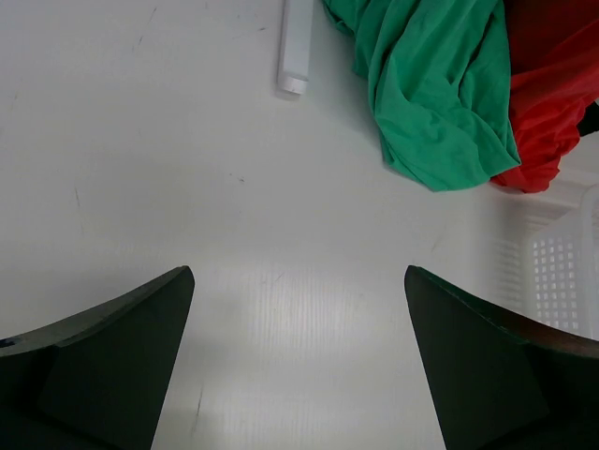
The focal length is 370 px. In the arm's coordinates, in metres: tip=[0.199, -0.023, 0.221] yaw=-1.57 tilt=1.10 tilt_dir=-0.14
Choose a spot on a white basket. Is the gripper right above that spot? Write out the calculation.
White basket: pixel (560, 252)
Going straight down, the gripper lands at: (239, 291)
Gap right in the image ≈ 0.348 m
Gap up in the image ≈ 0.044 m
Image right, in the arm's axes = (cos(yaw), sin(yaw)) = (cos(-1.57), sin(-1.57)) = (0.001, -1.000)
Image up, in the arm's axes = (-sin(yaw), cos(yaw)) = (1.000, 0.001)
Move = gap right · image right + gap up · image up = 0.348 · (0.001, -1.000) + 0.044 · (1.000, 0.001) = (0.044, -0.348) m
Target = tip + move = (0.199, -0.023) + (0.044, -0.348) = (0.243, -0.371) m
Distance to move = √(0.044² + (-0.348)²) = 0.351 m
Lined up (within 0.02 m)? 0.351 ≥ 0.02, so no
